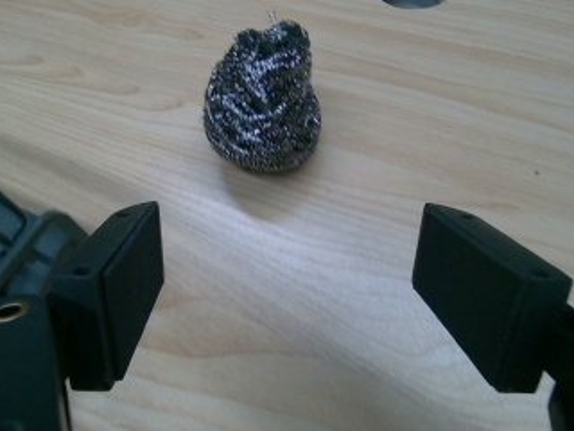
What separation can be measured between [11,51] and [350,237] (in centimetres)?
26.6

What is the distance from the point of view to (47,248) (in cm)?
12.9

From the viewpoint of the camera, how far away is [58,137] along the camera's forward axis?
214 millimetres

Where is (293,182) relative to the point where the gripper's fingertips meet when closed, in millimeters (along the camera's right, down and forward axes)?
(2, -23, 79)

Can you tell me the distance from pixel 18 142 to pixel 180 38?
11.9 centimetres

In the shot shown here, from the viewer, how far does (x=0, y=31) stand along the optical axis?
0.27m

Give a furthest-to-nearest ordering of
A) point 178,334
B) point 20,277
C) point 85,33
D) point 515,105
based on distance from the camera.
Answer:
point 85,33 > point 515,105 > point 178,334 > point 20,277

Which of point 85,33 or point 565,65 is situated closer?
point 565,65

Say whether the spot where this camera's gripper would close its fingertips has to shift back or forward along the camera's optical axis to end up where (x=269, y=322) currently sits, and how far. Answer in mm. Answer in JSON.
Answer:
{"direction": "forward", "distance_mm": 46}

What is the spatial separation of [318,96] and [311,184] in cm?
6.0

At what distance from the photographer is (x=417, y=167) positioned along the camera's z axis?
0.635 ft

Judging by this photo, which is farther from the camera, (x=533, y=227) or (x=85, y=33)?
(x=85, y=33)

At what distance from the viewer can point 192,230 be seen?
18.0 cm

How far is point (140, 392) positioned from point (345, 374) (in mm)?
79

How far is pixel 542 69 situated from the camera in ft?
0.73

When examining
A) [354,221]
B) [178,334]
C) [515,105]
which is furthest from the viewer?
[515,105]

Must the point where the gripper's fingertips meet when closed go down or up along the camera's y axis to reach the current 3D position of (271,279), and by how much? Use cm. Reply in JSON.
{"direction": "down", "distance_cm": 2.1}

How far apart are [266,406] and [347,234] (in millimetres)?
78

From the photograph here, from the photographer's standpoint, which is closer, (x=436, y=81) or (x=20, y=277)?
(x=20, y=277)

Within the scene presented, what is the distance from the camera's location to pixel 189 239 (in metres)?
0.18

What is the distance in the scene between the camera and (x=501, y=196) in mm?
185

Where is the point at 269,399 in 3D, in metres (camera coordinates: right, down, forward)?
(-0.007, 0.068, 0.144)

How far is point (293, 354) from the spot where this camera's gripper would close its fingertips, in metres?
0.06

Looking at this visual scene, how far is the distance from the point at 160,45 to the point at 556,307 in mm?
255

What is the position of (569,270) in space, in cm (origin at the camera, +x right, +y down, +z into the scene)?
(11.4, 2.2, 16.7)

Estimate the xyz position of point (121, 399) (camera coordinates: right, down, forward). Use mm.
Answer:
(-64, 71, 146)

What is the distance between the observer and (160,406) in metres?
0.14
